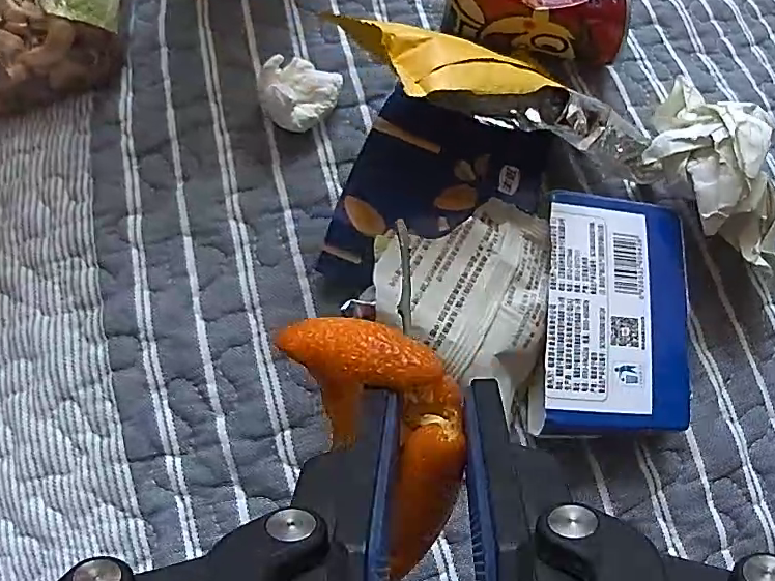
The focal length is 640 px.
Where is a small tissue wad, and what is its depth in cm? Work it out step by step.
Position in the image: (298, 89)
Edge pixels: (256, 78), (333, 110)
Apparent size = √((333 − 256)² + (110 − 78)²) = 83 px
Physical size ≈ 3.6 cm
Depth = focal length × physical size / apparent size = 640 × 3.6 / 83 = 27.8 cm
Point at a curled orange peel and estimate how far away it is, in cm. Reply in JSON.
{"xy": [350, 358], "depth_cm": 11.4}
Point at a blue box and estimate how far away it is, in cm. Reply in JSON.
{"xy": [614, 317], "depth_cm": 22.4}
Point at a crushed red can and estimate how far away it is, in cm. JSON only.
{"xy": [537, 6], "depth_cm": 26.2}
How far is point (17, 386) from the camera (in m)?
0.20
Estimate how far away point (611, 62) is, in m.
0.29
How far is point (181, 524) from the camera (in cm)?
19.4
